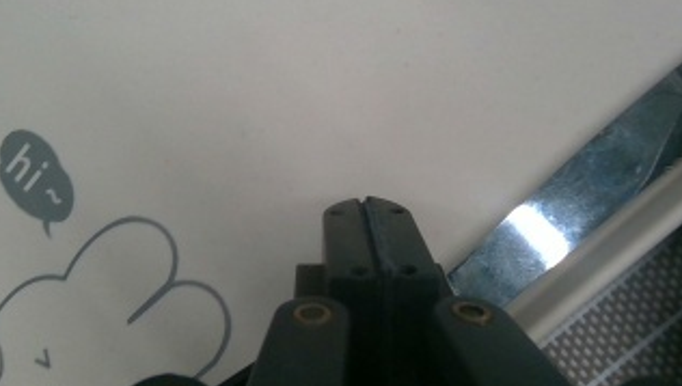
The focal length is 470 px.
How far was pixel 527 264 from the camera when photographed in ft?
0.35

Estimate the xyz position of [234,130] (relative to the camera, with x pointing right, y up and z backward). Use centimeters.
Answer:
(-2.9, 1.7, -12.5)

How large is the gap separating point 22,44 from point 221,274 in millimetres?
96

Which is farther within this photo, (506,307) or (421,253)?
(506,307)

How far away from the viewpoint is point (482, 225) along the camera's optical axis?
0.369 feet

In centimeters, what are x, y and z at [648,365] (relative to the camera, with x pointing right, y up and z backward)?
(6.6, -3.7, -10.3)

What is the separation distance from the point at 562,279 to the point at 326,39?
3.19 inches

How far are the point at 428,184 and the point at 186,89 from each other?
7.0 centimetres

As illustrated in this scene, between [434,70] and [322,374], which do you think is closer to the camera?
[322,374]

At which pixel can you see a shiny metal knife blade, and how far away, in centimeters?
[577, 195], 10.9 centimeters

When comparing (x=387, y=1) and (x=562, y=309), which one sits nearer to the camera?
(x=562, y=309)

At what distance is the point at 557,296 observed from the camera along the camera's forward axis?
10.3cm

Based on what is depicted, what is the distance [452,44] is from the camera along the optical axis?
119 mm

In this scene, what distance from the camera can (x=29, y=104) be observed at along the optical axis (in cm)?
13.5

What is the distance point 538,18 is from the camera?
0.12 metres

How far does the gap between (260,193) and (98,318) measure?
0.06 m

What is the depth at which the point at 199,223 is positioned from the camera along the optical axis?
122 mm

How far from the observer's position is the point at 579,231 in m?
0.11
